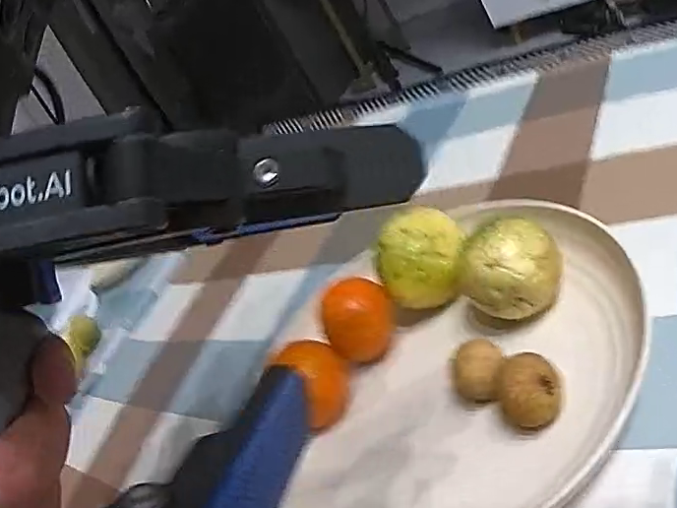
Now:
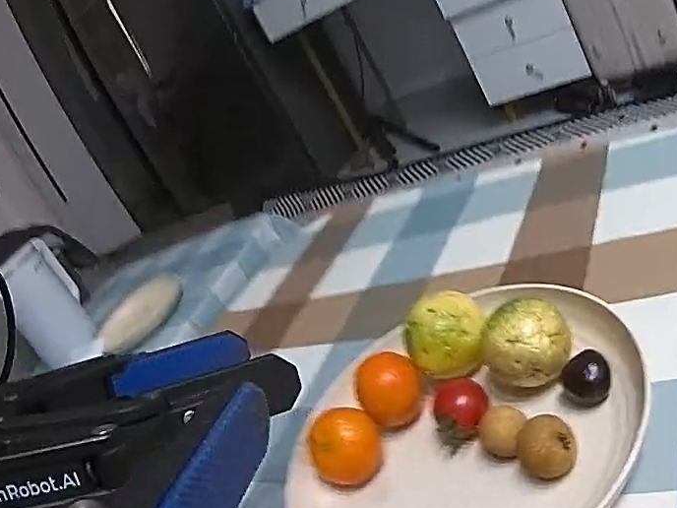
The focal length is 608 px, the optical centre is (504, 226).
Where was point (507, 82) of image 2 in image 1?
[511, 2]
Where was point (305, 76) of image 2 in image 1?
[305, 0]
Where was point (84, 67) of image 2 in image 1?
[81, 1]
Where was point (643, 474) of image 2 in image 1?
[638, 426]
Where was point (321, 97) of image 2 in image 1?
[321, 21]
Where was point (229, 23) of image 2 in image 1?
out of view
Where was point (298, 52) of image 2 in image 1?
out of view
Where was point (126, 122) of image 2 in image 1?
[124, 53]
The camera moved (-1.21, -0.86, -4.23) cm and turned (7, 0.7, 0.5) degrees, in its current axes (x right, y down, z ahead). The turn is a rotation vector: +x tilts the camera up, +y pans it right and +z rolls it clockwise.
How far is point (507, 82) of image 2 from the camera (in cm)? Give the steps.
In image 1: (511, 2)
Lens distortion: too large to triangulate
Estimated depth ≈ 199.2 cm
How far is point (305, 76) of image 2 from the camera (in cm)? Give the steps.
In image 1: (305, 0)
Lens distortion: too large to triangulate
Estimated depth ≈ 237.1 cm
